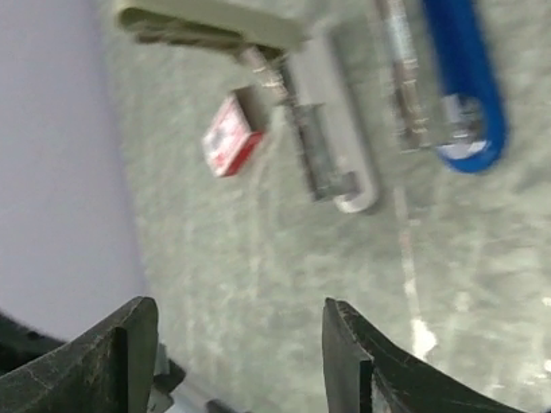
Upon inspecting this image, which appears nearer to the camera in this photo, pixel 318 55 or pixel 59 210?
pixel 318 55

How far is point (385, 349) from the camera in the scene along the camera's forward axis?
0.344 feet

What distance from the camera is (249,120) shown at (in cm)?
41.8

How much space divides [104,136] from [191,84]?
274mm

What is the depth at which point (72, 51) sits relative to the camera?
28.80 inches

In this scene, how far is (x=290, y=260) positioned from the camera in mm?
428

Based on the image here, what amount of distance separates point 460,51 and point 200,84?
0.292 metres

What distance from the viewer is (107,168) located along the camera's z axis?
752 millimetres

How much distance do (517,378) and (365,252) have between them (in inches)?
4.47

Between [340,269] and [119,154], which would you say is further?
[119,154]

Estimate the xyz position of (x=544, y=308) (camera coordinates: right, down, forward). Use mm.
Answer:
(114, 44, 249)

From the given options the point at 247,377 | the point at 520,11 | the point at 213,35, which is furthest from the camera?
the point at 247,377

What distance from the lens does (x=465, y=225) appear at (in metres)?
0.278

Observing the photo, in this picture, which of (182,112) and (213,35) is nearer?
(213,35)

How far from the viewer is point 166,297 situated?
0.707m

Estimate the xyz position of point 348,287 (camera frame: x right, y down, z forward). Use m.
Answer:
(0.046, 0.052, 0.370)

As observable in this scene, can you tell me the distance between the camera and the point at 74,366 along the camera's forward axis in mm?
96

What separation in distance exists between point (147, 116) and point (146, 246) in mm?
180

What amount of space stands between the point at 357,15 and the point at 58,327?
57.6 centimetres

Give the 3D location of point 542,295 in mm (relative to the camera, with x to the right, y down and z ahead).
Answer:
(113, 38, 248)

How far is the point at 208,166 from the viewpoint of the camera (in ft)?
1.715

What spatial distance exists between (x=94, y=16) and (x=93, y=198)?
0.748 ft

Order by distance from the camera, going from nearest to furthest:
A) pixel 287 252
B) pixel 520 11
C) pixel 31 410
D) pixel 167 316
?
pixel 31 410
pixel 520 11
pixel 287 252
pixel 167 316
